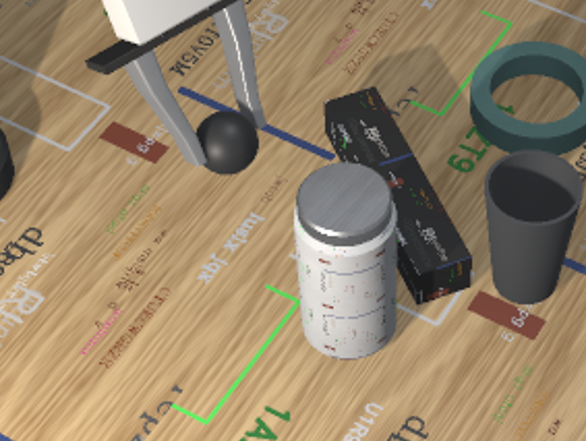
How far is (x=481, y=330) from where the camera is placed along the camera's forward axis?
1233mm

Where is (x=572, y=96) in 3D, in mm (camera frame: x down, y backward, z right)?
(-103, -1374, 230)

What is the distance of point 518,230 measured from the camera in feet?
3.82

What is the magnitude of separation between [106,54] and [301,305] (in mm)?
296

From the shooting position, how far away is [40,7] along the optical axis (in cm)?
146.8

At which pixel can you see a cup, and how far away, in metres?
(531, 245), 1.176 metres

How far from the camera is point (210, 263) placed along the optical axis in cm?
128.4

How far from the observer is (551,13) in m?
1.44

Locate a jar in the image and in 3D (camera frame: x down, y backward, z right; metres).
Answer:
(346, 259), at (0.026, -1.123, 0.036)

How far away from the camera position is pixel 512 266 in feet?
3.95

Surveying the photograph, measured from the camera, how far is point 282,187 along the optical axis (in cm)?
132.8

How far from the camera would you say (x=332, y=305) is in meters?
1.17

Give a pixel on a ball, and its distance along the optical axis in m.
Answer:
(228, 141), 1.022 m

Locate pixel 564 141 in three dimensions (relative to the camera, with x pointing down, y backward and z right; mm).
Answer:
(-63, -1323, 215)
